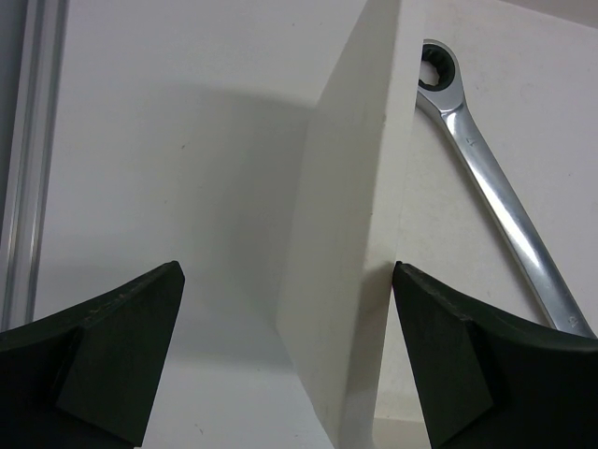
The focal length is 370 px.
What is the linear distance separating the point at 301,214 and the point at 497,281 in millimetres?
209

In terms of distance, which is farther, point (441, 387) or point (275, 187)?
point (275, 187)

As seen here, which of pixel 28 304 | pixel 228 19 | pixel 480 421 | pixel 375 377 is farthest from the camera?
pixel 228 19

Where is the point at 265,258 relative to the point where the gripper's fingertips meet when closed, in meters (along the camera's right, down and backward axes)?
(-0.034, 0.019, -0.258)

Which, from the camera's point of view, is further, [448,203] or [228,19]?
[228,19]

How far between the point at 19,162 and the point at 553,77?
1.651 ft

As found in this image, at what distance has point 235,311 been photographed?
1.298 ft

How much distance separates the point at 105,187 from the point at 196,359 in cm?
20.7

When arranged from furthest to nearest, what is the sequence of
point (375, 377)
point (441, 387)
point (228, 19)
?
point (228, 19) > point (375, 377) > point (441, 387)

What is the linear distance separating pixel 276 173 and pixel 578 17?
28.7 cm

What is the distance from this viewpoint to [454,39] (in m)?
0.201

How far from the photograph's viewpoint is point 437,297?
3.98 inches

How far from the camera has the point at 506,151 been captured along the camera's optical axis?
0.200 m

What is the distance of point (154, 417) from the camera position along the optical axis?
37.3 cm

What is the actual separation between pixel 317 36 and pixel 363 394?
1.382 ft

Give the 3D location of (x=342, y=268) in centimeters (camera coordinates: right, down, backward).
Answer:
(1.9, 2.1, -17.4)

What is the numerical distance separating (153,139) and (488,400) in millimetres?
405

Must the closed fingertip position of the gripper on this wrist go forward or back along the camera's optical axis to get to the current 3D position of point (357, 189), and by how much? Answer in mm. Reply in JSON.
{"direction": "forward", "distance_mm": 25}

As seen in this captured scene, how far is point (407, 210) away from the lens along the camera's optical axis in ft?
0.615

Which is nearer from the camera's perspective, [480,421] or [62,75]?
[480,421]

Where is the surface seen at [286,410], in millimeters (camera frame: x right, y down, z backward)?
(-18, 201, -395)

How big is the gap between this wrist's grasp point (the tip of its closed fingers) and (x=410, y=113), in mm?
85

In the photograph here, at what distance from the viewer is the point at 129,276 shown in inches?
15.08

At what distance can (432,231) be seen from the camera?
7.44 inches

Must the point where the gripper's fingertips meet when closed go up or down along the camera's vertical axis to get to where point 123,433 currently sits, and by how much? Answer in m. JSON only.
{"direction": "down", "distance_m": 0.040}

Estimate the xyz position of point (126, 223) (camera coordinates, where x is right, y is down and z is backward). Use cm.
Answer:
(-18.7, -0.2, -38.8)

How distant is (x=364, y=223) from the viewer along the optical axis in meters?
0.153
